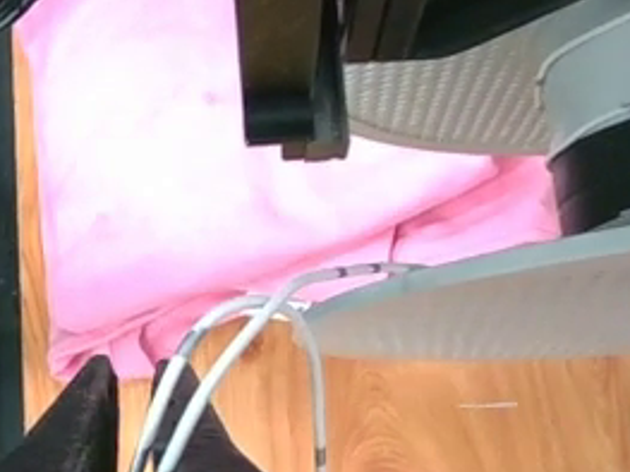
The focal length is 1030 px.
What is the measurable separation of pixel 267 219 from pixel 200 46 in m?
0.095

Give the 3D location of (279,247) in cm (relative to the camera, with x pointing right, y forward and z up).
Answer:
(-1.7, 44.0, -0.5)

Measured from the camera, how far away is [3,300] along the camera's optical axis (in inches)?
19.80

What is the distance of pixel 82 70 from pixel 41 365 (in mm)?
144

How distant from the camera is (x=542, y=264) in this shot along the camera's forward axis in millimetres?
154

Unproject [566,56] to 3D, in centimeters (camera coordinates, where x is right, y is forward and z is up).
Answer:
(5.0, 21.9, 3.7)

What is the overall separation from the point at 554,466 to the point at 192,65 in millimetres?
234

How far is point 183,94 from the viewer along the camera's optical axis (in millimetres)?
474

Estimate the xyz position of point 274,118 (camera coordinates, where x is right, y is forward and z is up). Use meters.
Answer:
(-0.006, 0.150, 0.017)

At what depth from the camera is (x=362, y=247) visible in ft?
1.444

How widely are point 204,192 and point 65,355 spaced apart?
0.326ft

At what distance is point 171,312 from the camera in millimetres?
461

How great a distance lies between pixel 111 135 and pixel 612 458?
0.842 feet

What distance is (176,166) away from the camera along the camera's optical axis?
0.462 meters

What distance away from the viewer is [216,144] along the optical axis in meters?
0.460

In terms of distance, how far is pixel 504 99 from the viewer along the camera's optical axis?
0.243 m

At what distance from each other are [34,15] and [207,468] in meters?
0.455

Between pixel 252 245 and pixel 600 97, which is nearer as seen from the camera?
pixel 600 97

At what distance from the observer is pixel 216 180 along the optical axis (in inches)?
17.87
